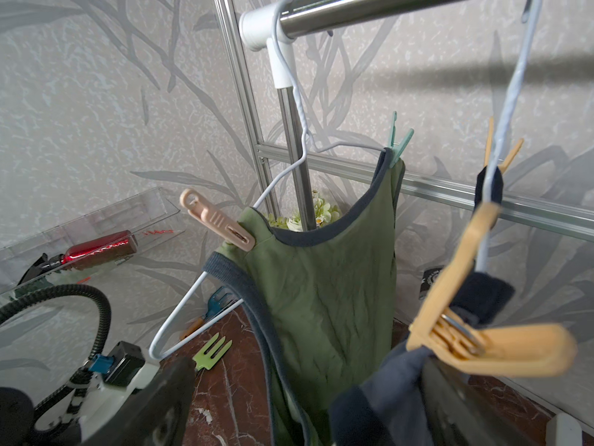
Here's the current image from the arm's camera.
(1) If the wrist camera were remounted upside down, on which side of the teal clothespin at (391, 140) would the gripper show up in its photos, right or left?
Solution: right
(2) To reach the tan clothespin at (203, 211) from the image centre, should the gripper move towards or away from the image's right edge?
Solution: away from
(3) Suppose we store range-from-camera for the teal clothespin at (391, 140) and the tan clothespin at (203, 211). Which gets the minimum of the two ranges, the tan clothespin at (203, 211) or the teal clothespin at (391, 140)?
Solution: the tan clothespin
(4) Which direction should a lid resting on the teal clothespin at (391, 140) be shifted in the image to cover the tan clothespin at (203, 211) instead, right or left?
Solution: left
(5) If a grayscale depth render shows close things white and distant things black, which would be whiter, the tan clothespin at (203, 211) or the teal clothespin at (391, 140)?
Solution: the tan clothespin
